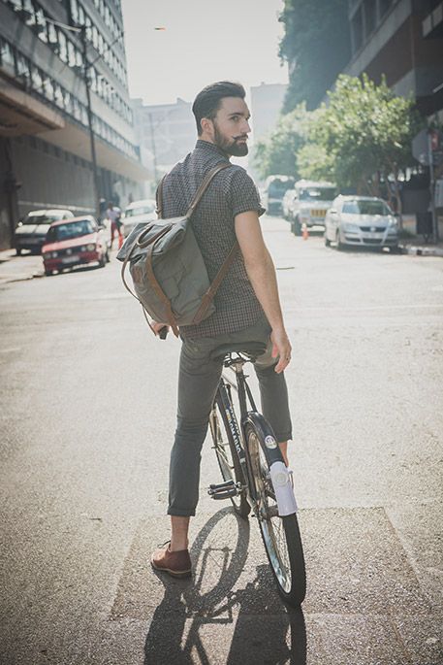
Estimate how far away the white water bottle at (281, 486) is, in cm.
268.9
